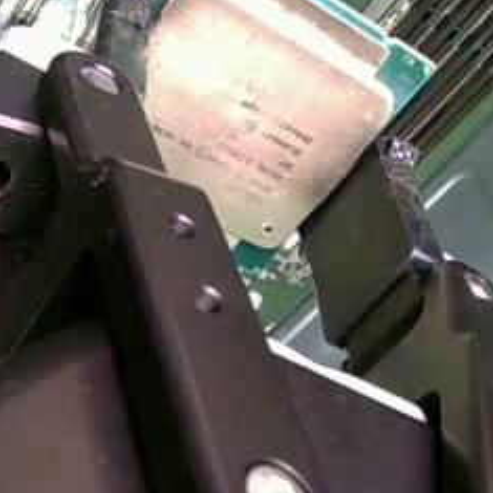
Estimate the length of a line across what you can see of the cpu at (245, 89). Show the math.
Actual size ≈ 4.4 cm
Edges: (151, 25), (354, 164)
Apparent size = √((354 - 151)² + (164 - 25)²) = 246 px
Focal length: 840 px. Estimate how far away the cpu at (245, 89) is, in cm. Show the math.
Depth = focal length · actual size / apparent size = 840 · 4.4 / 246 = 15.0 cm
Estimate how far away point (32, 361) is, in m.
0.077
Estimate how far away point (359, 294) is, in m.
0.141
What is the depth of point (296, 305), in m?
0.312
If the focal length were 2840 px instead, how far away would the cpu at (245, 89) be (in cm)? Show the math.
Depth = focal length · actual size / apparent size = 2840 · 4.4 / 246 = 50.8 cm
